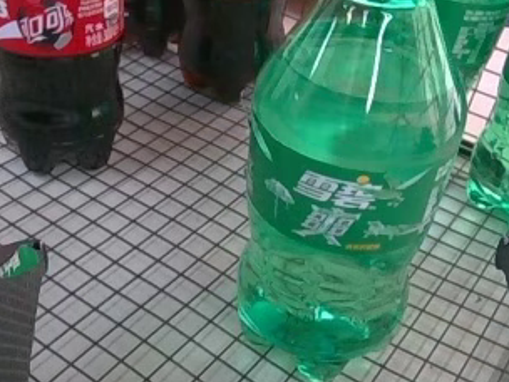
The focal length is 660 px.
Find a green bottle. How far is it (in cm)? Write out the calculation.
Pixel: (350, 156)
Endpoints: (254, 103), (452, 159)
Span in pixels = sqrt((452 - 254)^2 + (159 - 103)^2) = 206 px
Physical span: about 6.0 cm
Depth = focal length * physical span / span in pixels = 660 * 6.0 / 206 = 19.2 cm
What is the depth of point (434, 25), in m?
0.181
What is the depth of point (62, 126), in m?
0.302
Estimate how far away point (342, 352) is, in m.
0.241
